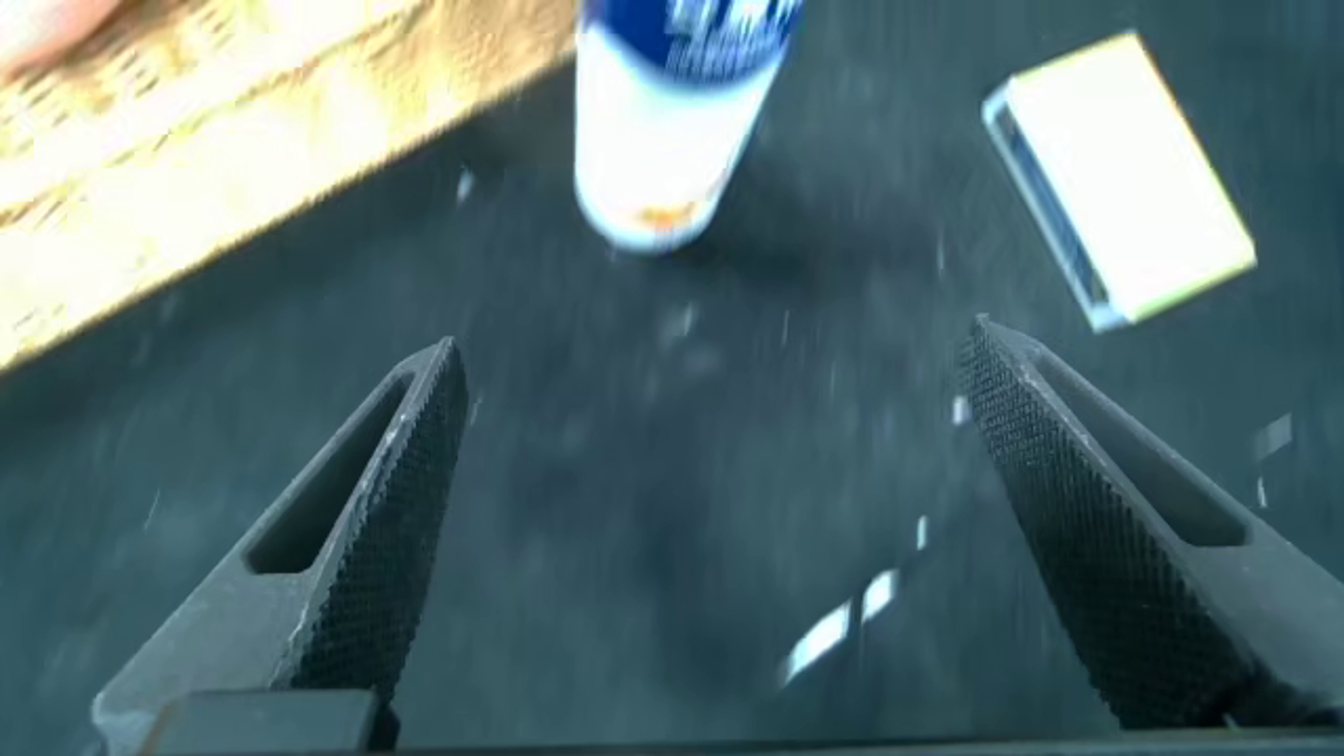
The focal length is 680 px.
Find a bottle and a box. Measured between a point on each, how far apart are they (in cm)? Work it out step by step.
Bottle: at (673, 106), depth ≈ 15.2 cm
Box: at (1122, 179), depth ≈ 25.1 cm
Offset in the image plane ≈ 17.1 cm
Depth offset = 25.1 - 15.2 = 9.9 cm
Total distance = sqrt(offset in the image plane^2 + depth offset^2) = sqrt(17.1^2 + 9.9^2) = 19.8 cm
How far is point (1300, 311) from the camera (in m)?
0.270
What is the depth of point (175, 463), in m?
0.210
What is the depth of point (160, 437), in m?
0.211
